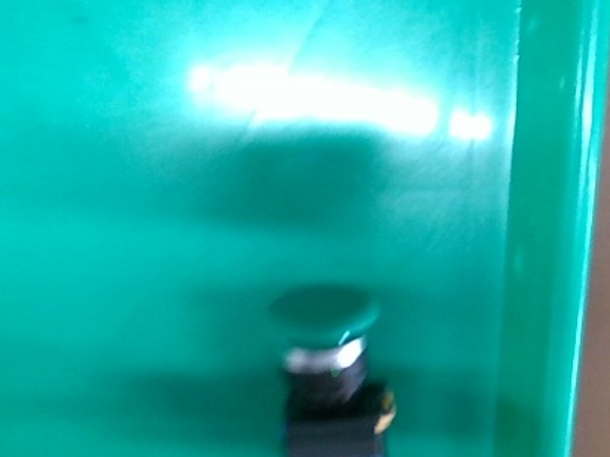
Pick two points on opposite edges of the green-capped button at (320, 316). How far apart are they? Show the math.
Physical size ≈ 3.8 cm
Endpoints: (273, 316), (376, 316)
Size in pixels = 376 - 273 = 103 px
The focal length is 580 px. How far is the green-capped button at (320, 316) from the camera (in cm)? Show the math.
Depth = focal length × physical size / size in pixels = 580 × 3.8 / 103 = 21.4 cm
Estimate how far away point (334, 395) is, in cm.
19.4
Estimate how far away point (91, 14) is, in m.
0.189
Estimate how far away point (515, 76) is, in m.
0.196
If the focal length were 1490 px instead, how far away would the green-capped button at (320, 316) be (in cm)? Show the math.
Depth = focal length × physical size / size in pixels = 1490 × 3.8 / 103 = 55.0 cm
